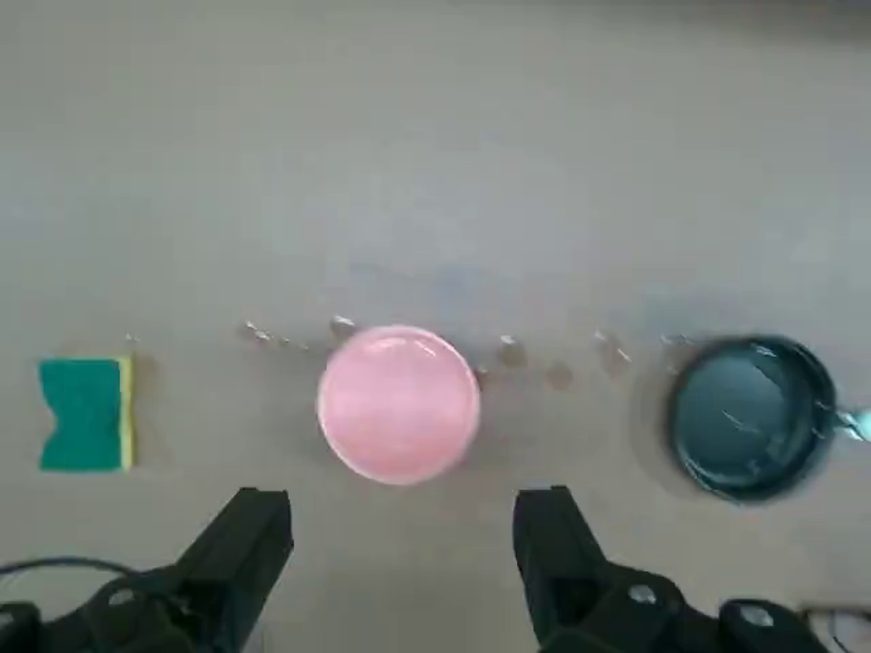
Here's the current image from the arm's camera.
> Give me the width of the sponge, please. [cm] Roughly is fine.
7 centimeters
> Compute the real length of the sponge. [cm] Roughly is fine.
10 centimeters
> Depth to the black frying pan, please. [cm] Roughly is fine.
52 centimeters
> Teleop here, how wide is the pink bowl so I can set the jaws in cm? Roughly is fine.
14 centimeters
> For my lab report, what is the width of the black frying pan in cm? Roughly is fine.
16 centimeters
